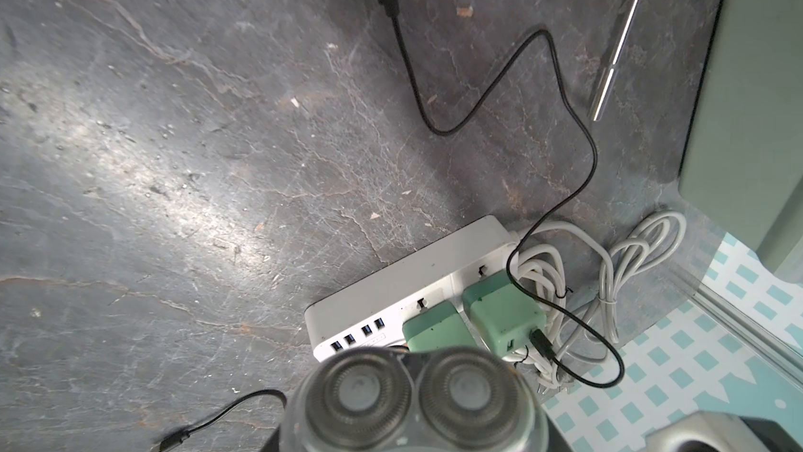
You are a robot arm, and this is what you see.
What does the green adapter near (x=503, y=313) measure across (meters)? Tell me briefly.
0.041 meters
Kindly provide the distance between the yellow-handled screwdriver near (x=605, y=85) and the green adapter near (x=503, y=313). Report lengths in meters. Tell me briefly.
They're about 0.156 meters apart.
